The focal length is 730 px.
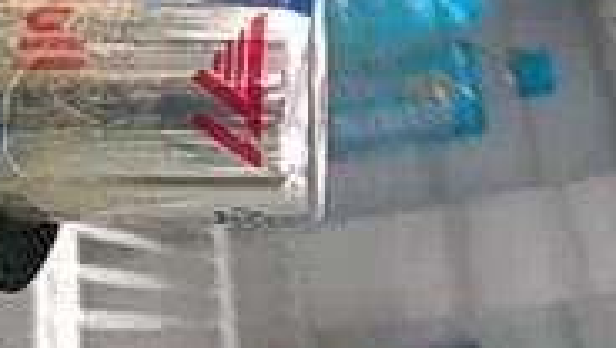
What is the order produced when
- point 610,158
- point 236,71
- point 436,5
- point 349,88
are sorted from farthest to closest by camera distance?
point 610,158 > point 349,88 > point 436,5 > point 236,71

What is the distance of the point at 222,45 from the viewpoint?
13.3 cm

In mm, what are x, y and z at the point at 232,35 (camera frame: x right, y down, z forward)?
(-14, -26, 134)

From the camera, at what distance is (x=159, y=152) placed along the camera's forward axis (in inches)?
5.30

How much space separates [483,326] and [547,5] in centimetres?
25.8

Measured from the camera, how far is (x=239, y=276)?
0.57m

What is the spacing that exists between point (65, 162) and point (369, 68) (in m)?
0.32

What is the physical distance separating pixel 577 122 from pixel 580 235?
8.9cm

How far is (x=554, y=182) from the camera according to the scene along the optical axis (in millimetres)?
550

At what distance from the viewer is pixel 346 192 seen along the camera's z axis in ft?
1.94

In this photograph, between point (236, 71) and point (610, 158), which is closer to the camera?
point (236, 71)

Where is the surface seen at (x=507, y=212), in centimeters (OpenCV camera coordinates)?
(14.7, 2.7, 54.7)

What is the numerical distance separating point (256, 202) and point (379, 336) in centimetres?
43.8

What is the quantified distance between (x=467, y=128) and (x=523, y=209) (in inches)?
5.39

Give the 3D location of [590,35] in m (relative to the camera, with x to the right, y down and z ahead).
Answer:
(0.223, -0.110, 0.568)

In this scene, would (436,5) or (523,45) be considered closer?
(436,5)

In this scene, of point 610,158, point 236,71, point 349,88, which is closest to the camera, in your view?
point 236,71

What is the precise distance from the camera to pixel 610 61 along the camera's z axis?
558 millimetres

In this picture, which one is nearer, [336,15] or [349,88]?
[336,15]

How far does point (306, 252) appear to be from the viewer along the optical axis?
1.897 ft

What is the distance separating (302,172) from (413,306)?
0.43m

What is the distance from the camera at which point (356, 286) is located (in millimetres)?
566

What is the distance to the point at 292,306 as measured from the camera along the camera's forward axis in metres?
0.57
